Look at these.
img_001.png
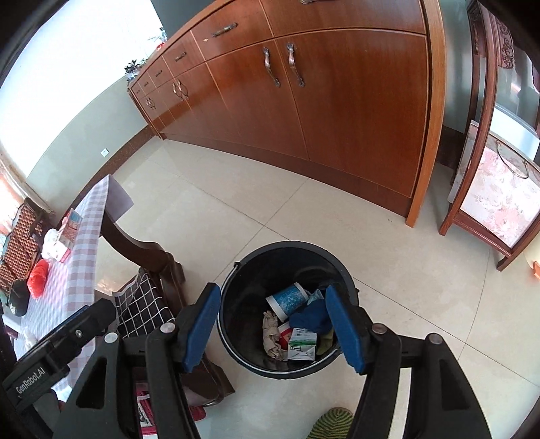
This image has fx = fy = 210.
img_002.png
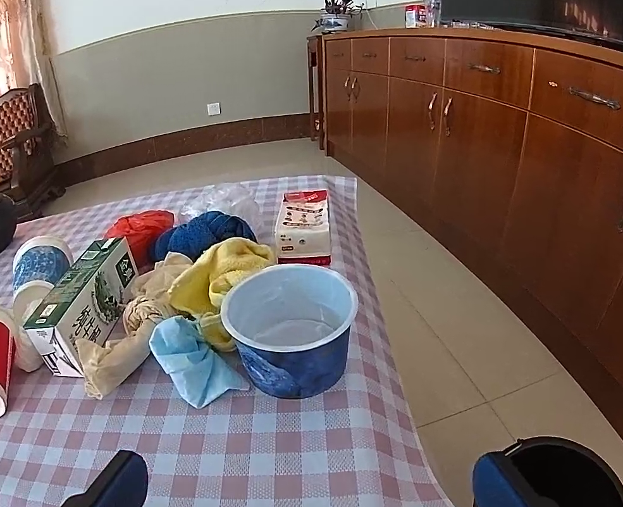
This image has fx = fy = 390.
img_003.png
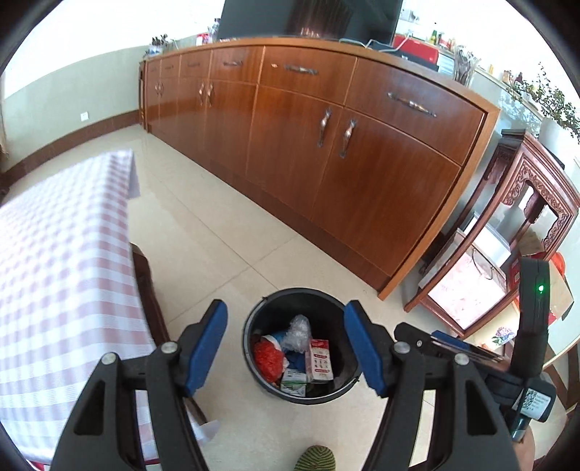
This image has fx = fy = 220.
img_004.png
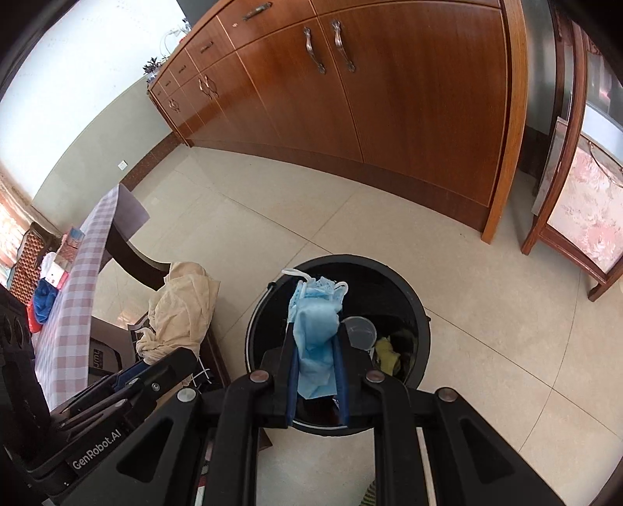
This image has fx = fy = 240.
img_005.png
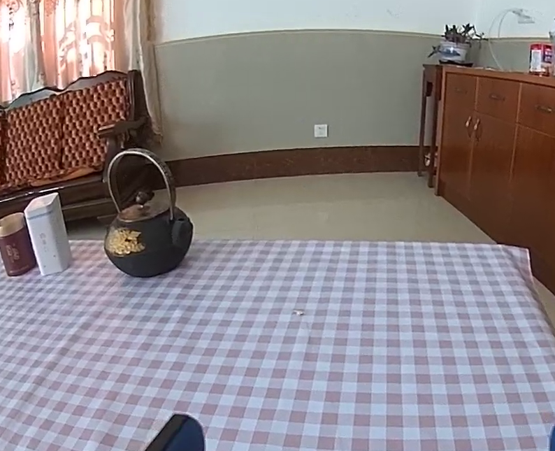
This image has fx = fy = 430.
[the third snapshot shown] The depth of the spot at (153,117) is 146.3 centimeters.
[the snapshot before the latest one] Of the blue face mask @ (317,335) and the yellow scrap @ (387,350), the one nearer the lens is the blue face mask.
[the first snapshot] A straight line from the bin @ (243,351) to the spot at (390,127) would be 57.9 centimeters long.
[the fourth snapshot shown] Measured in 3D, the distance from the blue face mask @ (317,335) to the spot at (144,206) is 197.9 centimeters.
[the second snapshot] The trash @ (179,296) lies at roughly 27.6 centimeters from the camera.
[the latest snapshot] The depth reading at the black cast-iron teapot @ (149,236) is 62.6 centimeters.
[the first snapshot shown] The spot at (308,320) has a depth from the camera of 42.0 centimeters.
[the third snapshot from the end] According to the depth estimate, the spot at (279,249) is 88.7 centimeters from the camera.
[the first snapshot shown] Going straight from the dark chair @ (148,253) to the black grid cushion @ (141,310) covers 19.2 centimeters.
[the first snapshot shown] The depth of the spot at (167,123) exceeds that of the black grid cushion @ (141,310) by 89.2 centimeters.
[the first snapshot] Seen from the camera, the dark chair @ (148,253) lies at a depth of 58.8 centimeters.
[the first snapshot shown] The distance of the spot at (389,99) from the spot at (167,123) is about 170.9 centimeters.
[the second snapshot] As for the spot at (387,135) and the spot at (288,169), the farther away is the spot at (288,169).
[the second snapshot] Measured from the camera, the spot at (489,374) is 82.5 centimeters away.
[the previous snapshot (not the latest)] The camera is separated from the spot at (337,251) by 66.0 centimeters.
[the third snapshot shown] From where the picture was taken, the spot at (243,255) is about 83.1 centimeters away.
